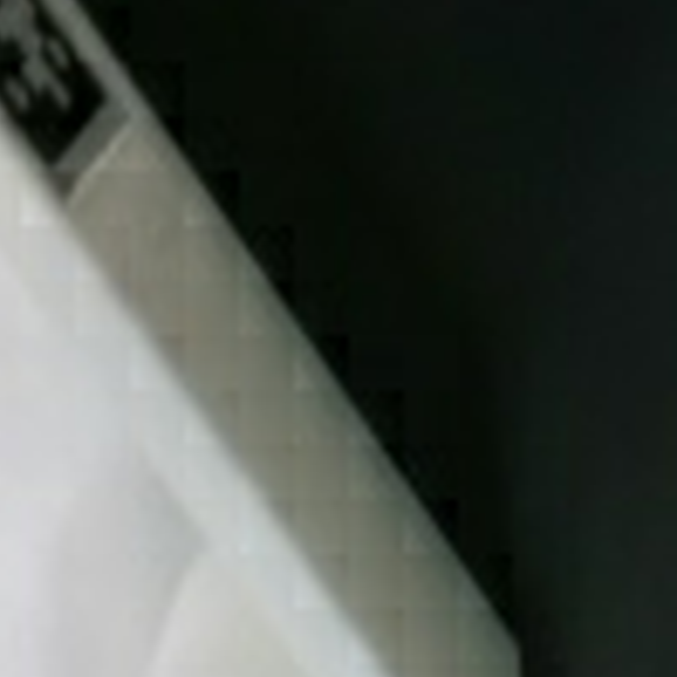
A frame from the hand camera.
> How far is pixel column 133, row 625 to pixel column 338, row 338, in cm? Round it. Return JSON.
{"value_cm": 4}
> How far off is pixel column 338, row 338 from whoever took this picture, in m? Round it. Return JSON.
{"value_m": 0.15}
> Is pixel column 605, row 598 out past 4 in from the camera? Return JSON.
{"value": true}
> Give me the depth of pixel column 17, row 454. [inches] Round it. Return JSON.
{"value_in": 6}
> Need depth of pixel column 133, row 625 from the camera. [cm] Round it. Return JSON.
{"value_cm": 16}
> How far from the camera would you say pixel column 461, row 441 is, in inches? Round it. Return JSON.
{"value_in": 6}
